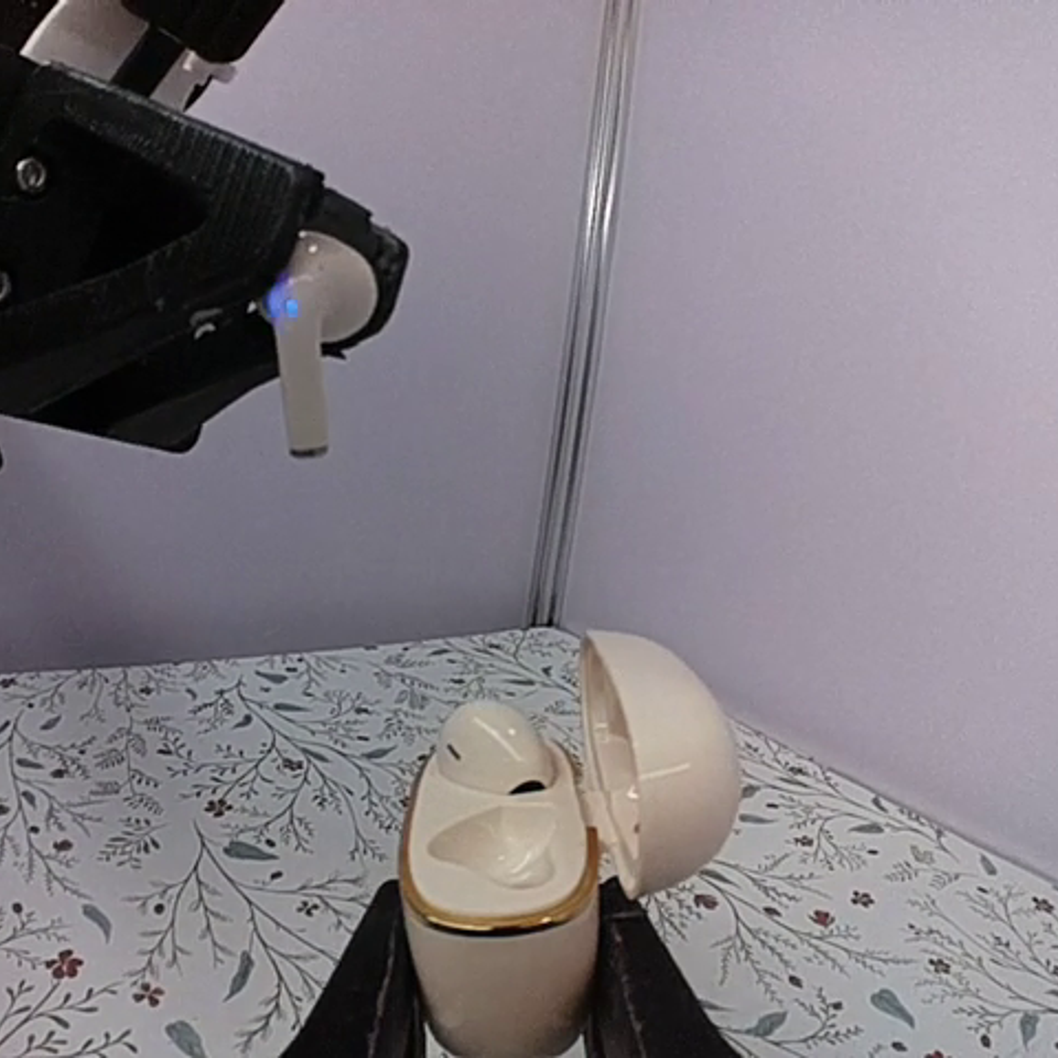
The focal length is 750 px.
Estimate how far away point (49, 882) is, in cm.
32.5
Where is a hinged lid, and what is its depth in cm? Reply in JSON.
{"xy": [660, 743], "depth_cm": 8.3}
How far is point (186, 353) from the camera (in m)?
0.12
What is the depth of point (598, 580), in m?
0.87
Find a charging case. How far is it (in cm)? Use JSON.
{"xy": [499, 869], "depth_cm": 7.2}
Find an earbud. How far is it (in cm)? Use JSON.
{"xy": [494, 750], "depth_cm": 9.2}
